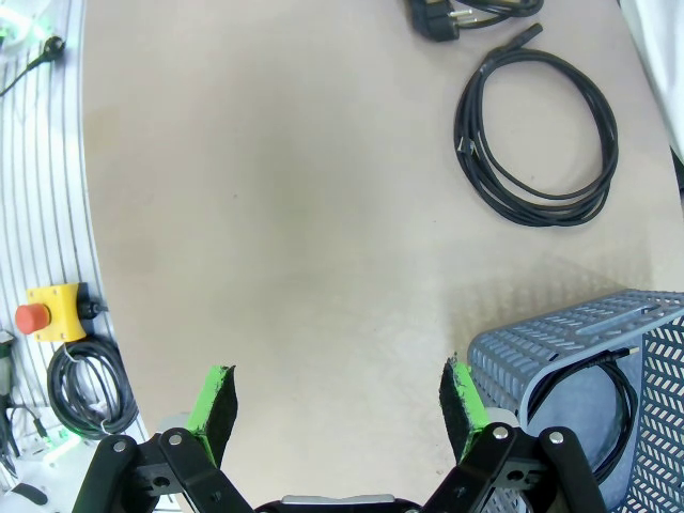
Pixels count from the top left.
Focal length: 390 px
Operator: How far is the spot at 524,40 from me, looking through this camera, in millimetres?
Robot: The spot at 524,40 sits about 285 millimetres away.
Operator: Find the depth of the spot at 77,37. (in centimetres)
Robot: About 42.4 centimetres from the camera.
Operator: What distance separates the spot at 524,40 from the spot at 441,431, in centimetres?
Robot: Around 36.4 centimetres, point to point.
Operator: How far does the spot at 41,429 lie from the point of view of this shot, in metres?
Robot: 0.407 metres, roughly.
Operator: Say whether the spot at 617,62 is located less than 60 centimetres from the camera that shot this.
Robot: yes
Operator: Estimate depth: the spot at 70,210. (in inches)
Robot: Roughly 17.4 inches from the viewpoint.
